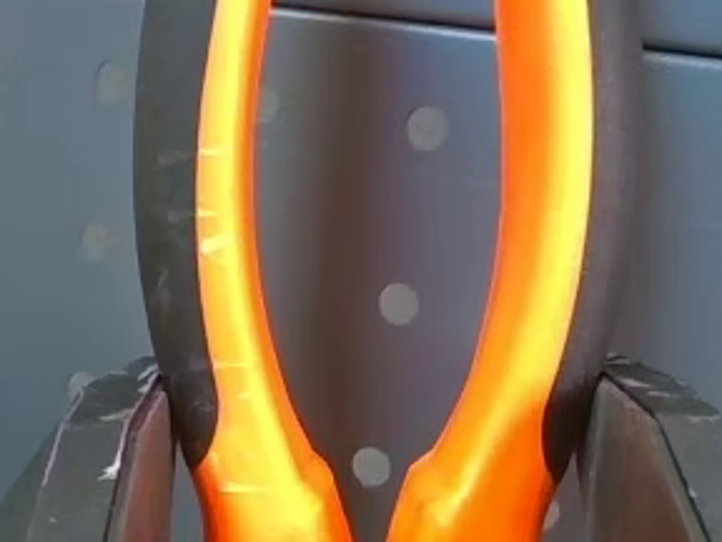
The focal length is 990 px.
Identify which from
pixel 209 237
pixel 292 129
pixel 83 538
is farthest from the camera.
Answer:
pixel 292 129

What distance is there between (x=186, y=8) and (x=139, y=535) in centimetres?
6.1

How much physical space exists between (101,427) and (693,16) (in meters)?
0.090

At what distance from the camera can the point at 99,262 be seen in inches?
6.24

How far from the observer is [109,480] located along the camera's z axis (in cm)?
10.3

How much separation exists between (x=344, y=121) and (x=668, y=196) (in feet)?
0.152

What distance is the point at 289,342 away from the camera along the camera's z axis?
0.497 feet

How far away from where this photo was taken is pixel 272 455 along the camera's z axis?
4.75 inches

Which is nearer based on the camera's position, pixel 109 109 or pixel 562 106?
pixel 562 106

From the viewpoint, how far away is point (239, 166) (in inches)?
4.74

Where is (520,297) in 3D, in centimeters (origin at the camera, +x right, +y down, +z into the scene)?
(2.0, 0.3, 12.5)

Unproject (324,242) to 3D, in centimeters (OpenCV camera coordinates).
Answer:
(-0.6, -0.4, 14.9)

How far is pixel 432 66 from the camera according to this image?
0.465 ft

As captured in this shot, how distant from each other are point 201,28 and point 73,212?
5.3 cm

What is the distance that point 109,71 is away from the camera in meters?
0.156

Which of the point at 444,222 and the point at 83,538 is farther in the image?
the point at 444,222

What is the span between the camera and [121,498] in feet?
0.331

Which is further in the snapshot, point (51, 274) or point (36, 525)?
point (51, 274)

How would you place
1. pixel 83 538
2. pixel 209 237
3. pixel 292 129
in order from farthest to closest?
pixel 292 129 → pixel 209 237 → pixel 83 538

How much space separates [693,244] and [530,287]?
0.94 inches

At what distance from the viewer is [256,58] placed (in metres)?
0.121

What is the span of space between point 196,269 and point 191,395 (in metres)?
0.016

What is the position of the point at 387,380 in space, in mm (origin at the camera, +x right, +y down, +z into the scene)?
(4, 16, 147)
